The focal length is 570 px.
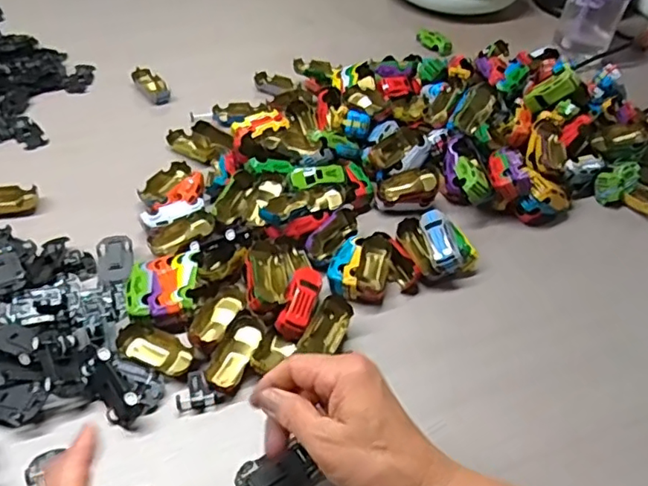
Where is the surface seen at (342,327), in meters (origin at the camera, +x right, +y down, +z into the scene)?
(0.016, 0.071, 0.489)

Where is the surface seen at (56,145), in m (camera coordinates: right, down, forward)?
(-0.306, -0.112, 0.651)

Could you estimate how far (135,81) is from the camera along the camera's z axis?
0.732 metres

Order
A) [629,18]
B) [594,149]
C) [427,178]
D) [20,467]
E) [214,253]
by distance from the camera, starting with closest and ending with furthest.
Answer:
[20,467], [214,253], [427,178], [594,149], [629,18]

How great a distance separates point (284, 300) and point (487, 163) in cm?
29.0

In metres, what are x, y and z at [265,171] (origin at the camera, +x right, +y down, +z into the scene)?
(-0.062, -0.075, 0.596)

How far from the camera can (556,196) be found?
58.7 centimetres

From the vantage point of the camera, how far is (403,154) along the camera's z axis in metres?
0.643

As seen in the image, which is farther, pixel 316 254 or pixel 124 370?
pixel 316 254

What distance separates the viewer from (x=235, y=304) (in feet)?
1.666

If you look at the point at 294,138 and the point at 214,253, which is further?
the point at 294,138

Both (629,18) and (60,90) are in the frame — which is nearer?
(60,90)

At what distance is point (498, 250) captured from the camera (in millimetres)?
568

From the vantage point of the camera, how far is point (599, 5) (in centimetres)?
77.5

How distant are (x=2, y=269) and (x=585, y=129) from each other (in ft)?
1.980

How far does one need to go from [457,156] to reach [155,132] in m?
0.353

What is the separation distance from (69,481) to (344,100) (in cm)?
50.9

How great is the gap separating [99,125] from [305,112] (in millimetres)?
250

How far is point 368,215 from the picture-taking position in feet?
1.988

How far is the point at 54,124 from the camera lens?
26.59 inches

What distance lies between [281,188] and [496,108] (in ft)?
0.895

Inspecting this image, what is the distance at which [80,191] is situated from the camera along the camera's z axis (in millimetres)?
594

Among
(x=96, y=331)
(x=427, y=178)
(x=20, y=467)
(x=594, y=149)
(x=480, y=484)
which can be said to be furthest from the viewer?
(x=594, y=149)
